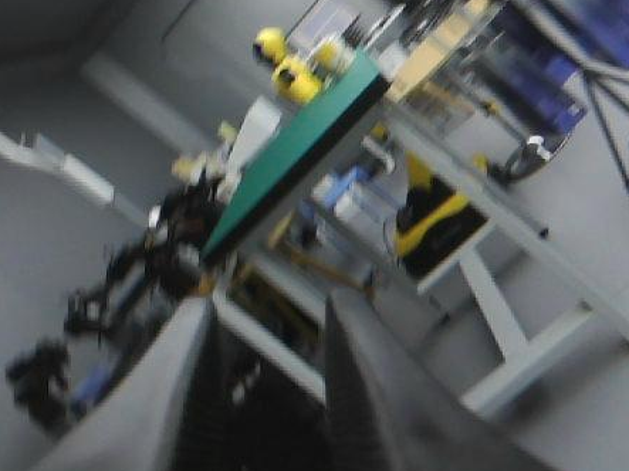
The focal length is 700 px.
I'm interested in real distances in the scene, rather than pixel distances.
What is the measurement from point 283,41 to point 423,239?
1.199m

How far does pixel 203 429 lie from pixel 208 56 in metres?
5.733

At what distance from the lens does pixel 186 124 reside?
221.38 inches

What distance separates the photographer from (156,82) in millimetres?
5564

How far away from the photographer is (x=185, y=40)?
18.139 ft

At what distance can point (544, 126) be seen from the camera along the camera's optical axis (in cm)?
226.3

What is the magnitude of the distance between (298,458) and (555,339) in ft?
2.813

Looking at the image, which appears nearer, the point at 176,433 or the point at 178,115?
the point at 176,433

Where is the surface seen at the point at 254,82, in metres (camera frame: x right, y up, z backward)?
(-0.486, 1.252, -5.650)

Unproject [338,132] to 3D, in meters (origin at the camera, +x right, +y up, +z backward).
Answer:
(0.063, 0.266, -1.802)

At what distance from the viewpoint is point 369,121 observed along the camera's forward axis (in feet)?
5.962

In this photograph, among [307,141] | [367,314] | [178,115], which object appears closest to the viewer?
[367,314]

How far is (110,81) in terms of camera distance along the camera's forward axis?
215.75 inches

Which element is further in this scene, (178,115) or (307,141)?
(178,115)

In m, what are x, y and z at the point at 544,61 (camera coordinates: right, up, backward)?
(0.763, 0.582, -2.364)

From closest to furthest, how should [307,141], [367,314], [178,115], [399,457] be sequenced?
1. [399,457]
2. [367,314]
3. [307,141]
4. [178,115]

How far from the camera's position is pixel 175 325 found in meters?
0.105

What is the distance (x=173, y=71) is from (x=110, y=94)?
548 millimetres

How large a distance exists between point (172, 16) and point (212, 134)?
1009 millimetres

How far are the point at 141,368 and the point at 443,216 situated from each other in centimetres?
332.7

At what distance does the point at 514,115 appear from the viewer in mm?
2308

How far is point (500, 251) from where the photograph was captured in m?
3.119
